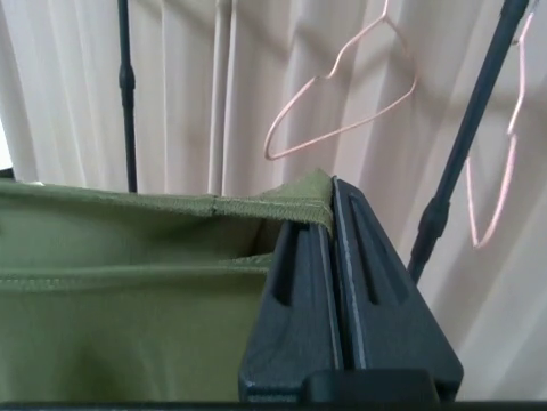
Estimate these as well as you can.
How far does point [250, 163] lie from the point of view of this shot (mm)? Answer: 854
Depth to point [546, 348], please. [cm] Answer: 65
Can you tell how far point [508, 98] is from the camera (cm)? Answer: 53
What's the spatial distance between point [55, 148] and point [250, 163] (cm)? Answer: 78
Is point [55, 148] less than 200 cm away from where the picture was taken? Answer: Yes
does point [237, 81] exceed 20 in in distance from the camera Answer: Yes
